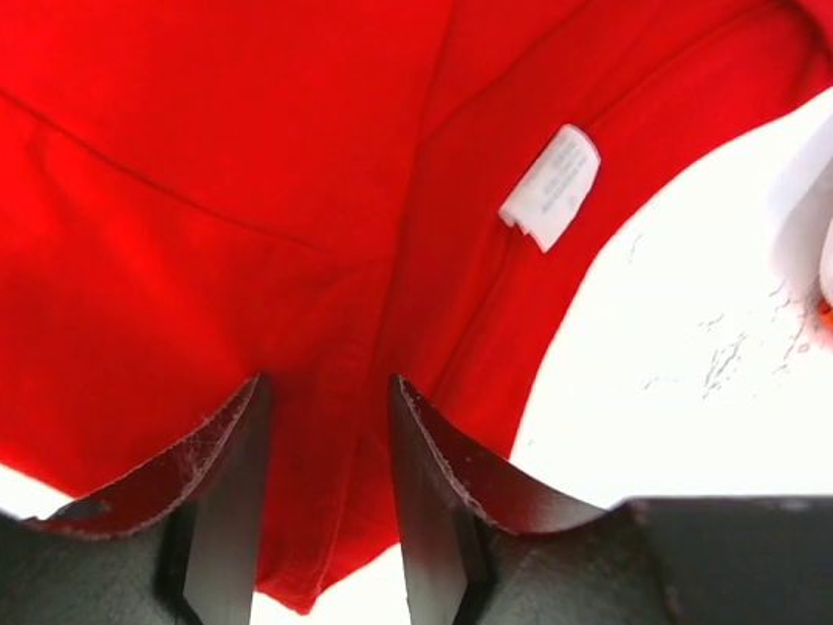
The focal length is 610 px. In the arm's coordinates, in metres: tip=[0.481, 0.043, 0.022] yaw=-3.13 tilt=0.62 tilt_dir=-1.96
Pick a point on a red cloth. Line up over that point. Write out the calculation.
Red cloth: pixel (154, 170)
Going straight down, the gripper lands at: (322, 388)
Gap right in the image ≈ -0.036 m
Gap up in the image ≈ 0.053 m
Image right, in the arm's axes = (cos(yaw), sin(yaw)) = (cos(-3.13), sin(-3.13)) = (-1.000, -0.012)
Image up, in the arm's axes = (-sin(yaw), cos(yaw)) = (0.012, -1.000)
Move = gap right × image right + gap up × image up = -0.036 × (-1.000, -0.012) + 0.053 × (0.012, -1.000) = (0.037, -0.053) m
Goal = tip + move = (0.481, 0.043) + (0.037, -0.053) = (0.518, -0.010) m
Length of the move = √(0.037² + (-0.053)²) = 0.065 m
Lined up to begin with (within 0.02 m)? 0.065 ≥ 0.02, so no
